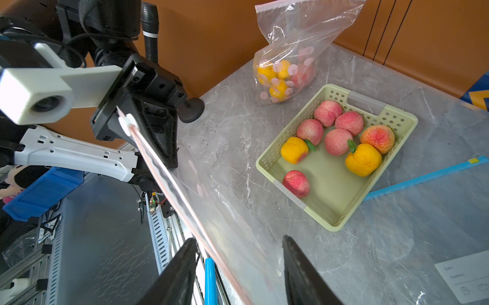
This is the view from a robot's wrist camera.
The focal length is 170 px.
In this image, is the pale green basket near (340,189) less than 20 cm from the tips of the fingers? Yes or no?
no
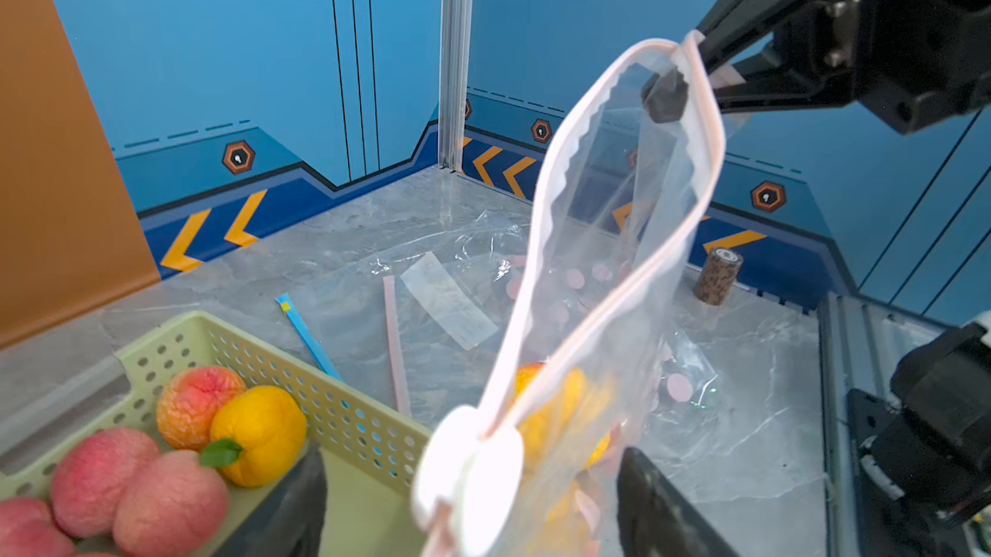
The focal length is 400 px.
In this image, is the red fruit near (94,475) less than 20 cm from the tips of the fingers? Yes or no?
no
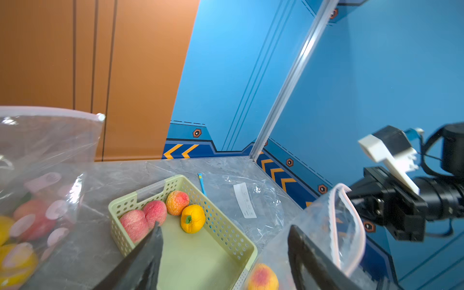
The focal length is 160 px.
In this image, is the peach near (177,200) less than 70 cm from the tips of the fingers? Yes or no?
yes
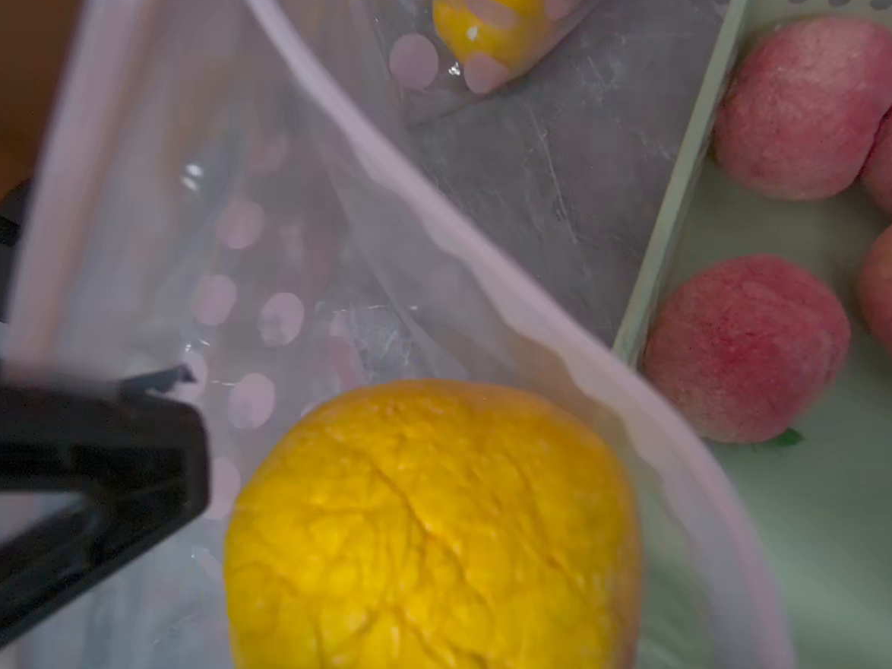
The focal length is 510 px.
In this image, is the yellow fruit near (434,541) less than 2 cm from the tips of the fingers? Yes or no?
no
